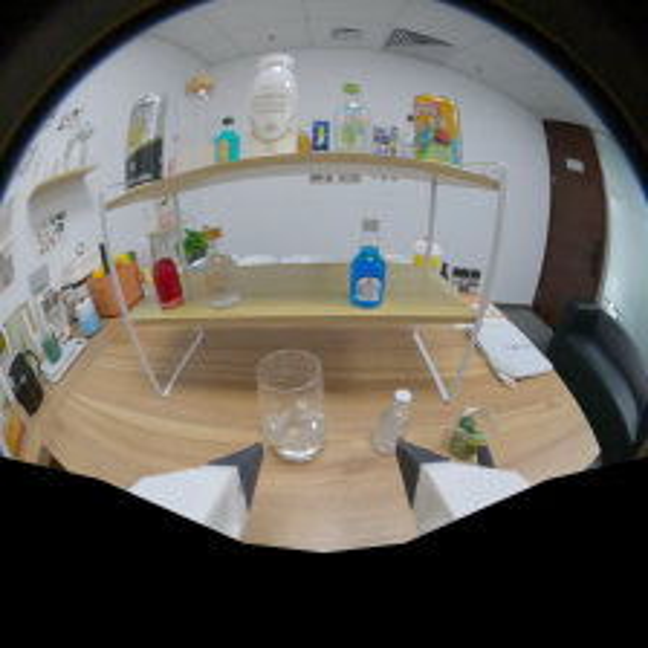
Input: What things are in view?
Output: A wooden table, a two-level shelf with bottles, a large clear glass, a small clear bottle, a dark sofa, a brown door and two gripper jaws are in view.
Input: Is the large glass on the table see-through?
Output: Yes, the large glass is see-through.
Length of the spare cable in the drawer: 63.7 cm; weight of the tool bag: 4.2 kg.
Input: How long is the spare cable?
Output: 63.7 cm
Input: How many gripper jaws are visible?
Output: There are two gripper jaws visible.
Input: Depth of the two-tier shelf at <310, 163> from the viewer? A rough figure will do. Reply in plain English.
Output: In camera coordinates, the two-tier shelf at <310, 163> has a depth of 8 in.
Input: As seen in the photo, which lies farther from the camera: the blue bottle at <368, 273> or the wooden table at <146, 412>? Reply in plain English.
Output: Seen from the camera, of the blue bottle at <368, 273> and the wooden table at <146, 412> the further one is the wooden table.
